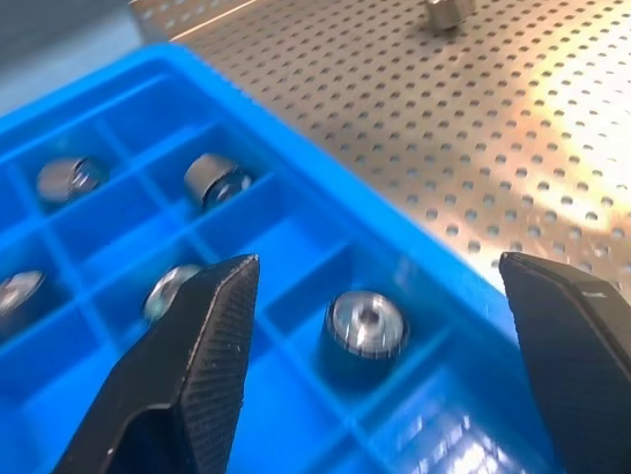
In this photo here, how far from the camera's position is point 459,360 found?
0.18 m

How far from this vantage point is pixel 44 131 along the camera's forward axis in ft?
0.85

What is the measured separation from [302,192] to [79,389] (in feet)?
0.44

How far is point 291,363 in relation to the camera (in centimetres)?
18.3

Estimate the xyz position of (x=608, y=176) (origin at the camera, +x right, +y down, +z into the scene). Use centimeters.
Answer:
(16.5, -3.4, 24.7)

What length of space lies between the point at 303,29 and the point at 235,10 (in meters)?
0.08

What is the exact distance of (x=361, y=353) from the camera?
17.7 cm

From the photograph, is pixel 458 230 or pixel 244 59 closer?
pixel 458 230

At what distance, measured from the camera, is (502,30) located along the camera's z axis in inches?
13.58

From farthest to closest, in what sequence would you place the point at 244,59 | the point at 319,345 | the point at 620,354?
the point at 244,59 → the point at 319,345 → the point at 620,354

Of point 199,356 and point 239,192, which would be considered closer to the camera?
point 199,356

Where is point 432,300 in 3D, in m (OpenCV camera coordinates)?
(0.044, 0.024, 0.170)

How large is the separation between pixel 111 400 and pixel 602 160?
0.922 feet

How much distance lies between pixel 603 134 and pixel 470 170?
88 mm

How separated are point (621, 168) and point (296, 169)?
0.19 meters

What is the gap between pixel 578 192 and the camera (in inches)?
9.59

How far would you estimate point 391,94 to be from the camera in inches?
12.48

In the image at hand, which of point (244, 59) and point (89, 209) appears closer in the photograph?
point (89, 209)

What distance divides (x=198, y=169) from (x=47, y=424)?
13.5 cm

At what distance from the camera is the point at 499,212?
24.3cm

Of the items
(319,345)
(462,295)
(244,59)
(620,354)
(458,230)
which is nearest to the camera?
(620,354)

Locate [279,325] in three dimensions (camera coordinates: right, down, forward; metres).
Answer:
(-0.016, 0.038, 0.199)

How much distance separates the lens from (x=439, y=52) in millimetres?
342
